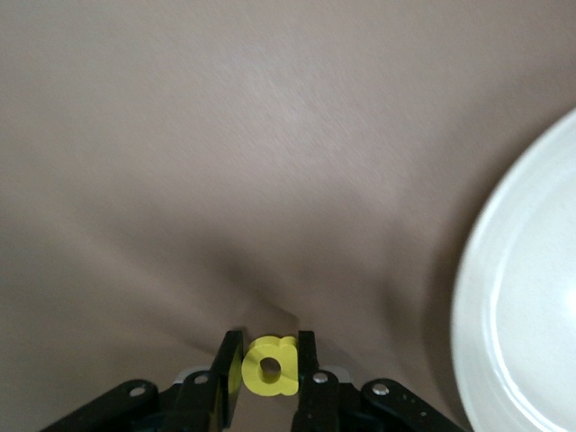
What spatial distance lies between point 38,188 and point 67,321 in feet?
0.212

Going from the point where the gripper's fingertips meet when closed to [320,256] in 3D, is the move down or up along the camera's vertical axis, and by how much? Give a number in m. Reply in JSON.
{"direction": "up", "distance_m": 0.045}

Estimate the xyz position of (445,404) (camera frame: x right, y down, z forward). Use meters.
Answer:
(0.075, 0.089, 0.166)

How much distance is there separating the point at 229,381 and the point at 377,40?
151 mm

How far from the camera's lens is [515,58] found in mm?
147

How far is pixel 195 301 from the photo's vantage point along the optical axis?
0.538ft

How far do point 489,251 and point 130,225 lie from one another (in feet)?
0.522

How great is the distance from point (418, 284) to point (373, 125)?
0.246 ft

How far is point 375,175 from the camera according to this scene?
155 mm

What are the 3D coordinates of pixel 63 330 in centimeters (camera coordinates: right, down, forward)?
(-11.0, 5.4, 16.8)

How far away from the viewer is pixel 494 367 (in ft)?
0.513

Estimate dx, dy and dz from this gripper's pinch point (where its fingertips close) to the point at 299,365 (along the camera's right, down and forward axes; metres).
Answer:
(0.013, -0.008, -0.034)

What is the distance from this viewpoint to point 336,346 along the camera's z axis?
0.539 feet

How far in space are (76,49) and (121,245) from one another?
0.292ft

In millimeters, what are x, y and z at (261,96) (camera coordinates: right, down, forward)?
(-13, -54, 153)

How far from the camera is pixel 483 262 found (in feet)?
0.481

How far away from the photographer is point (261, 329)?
165 millimetres

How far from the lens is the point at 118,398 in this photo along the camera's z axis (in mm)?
105

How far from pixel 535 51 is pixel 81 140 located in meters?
0.202

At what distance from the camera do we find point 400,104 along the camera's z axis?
0.151 metres

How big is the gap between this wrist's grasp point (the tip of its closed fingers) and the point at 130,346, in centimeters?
6.7

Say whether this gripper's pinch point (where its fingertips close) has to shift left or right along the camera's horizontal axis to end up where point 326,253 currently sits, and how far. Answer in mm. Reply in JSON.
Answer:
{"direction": "right", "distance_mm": 27}
